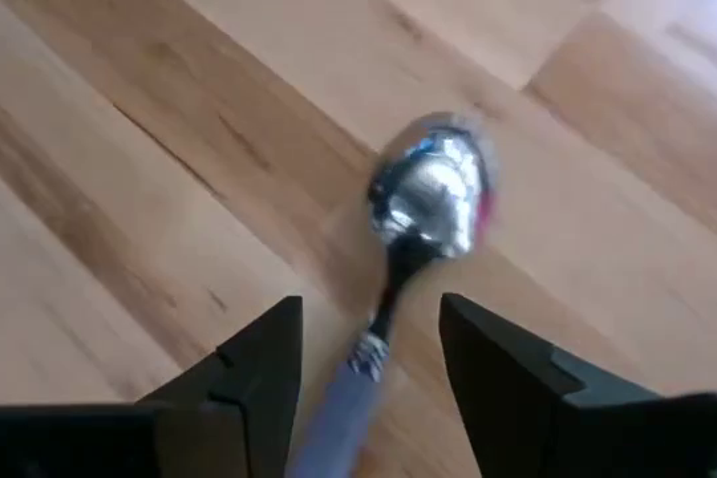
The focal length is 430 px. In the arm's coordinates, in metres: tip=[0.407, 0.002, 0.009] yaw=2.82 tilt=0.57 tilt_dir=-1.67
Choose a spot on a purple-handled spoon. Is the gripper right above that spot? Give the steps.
Purple-handled spoon: at (413, 252)
Spot straight below the gripper: (378, 314)
Gap right in the image ≈ 0.011 m
Gap up in the image ≈ 0.017 m
Image right, in the arm's axes = (cos(yaw), sin(yaw)) = (cos(2.82), sin(2.82)) = (-0.949, 0.316)
Image up, in the arm's axes = (-sin(yaw), cos(yaw)) = (-0.316, -0.949)
Move = gap right × image right + gap up × image up = 0.011 × (-0.949, 0.316) + 0.017 × (-0.316, -0.949) = (-0.016, -0.013) m
Target = tip + move = (0.407, 0.002) + (-0.016, -0.013) = (0.391, -0.011) m
Distance to move = √((-0.016)² + (-0.013)²) = 0.021 m
Lined up (within 0.02 m)? 0.021 ≥ 0.02, so no
